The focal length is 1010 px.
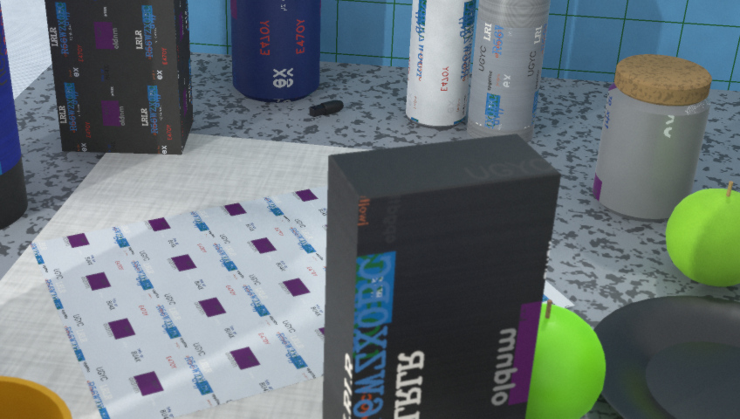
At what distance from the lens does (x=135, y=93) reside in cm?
78.6

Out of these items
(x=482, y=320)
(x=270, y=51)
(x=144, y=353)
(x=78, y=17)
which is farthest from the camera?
(x=270, y=51)

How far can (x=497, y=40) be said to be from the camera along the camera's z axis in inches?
32.04

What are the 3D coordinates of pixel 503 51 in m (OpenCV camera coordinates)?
(0.108, -0.127, 0.816)

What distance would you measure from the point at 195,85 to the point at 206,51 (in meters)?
0.09

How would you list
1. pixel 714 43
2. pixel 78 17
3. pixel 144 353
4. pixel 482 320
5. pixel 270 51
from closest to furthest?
pixel 482 320 → pixel 144 353 → pixel 78 17 → pixel 270 51 → pixel 714 43

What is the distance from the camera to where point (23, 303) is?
623 millimetres

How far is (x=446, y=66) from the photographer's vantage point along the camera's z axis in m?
0.85

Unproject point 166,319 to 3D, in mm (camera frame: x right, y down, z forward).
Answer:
(-123, 66, 614)

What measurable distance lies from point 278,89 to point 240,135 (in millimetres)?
74

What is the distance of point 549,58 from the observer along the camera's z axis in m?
0.99

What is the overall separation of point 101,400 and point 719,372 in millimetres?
349

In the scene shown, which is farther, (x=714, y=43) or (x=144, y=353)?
(x=714, y=43)

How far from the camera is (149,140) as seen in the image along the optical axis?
2.642 ft

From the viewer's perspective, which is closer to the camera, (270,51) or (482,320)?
(482,320)

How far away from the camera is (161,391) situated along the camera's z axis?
55.4 cm

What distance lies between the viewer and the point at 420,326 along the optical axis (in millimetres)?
435

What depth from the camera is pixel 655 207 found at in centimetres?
73.7

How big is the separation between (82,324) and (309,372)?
0.469 feet

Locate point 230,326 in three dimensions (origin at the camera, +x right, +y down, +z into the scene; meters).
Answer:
(-0.084, 0.071, 0.610)

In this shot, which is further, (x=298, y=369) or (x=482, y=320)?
(x=298, y=369)

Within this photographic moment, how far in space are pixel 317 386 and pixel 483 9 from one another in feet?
1.25

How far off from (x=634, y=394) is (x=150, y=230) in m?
0.34
